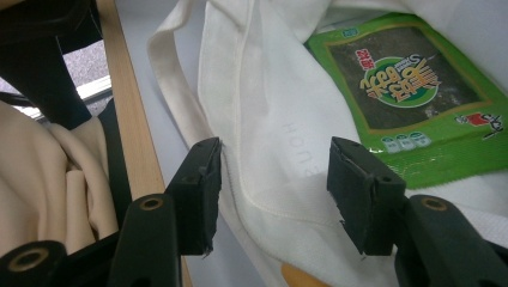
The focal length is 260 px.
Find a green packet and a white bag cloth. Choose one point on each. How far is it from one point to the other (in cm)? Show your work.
Green packet: pixel (429, 107), depth: about 18.2 cm
White bag cloth: pixel (267, 104), depth: about 17.4 cm
Gap in the image plane: about 11.4 cm
Depth gap = 18.2 - 17.4 = 0.8 cm
Straight-line distance = sqrt(gap in the image plane^2 + depth gap^2) = sqrt(11.4^2 + 0.8^2) = 11.4 cm
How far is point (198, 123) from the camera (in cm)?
21.1
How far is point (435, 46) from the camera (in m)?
0.207
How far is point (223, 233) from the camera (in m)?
0.175
